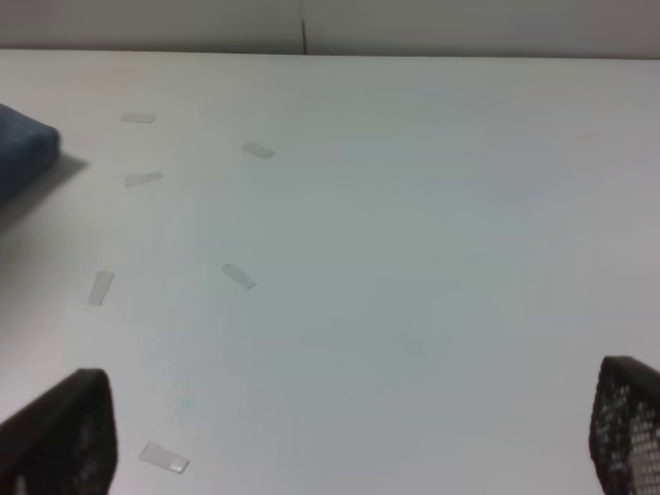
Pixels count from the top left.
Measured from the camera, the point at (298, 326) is 44 cm away.
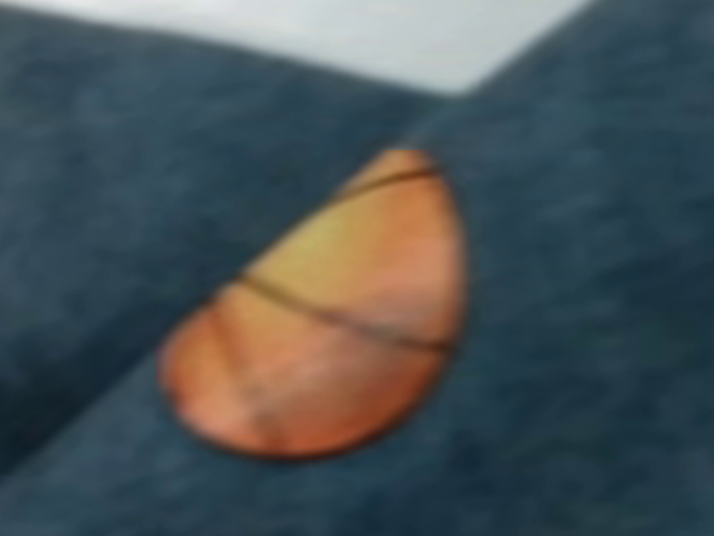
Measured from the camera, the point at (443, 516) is 12 cm away.
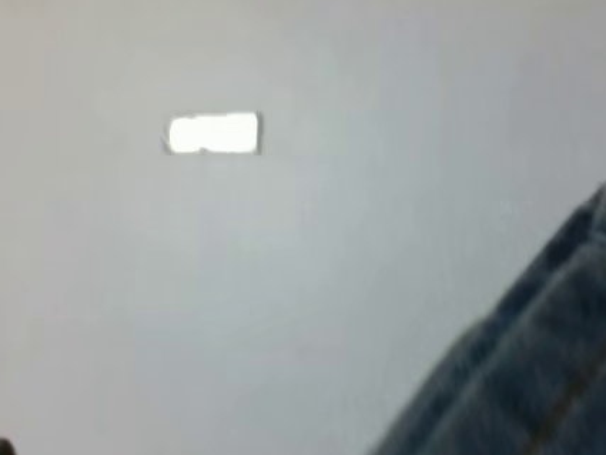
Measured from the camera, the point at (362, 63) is 23 cm away.
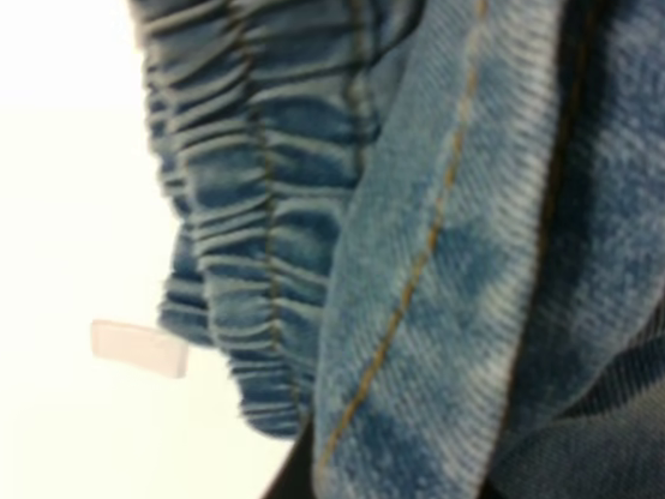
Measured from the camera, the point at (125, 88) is 20 cm away.
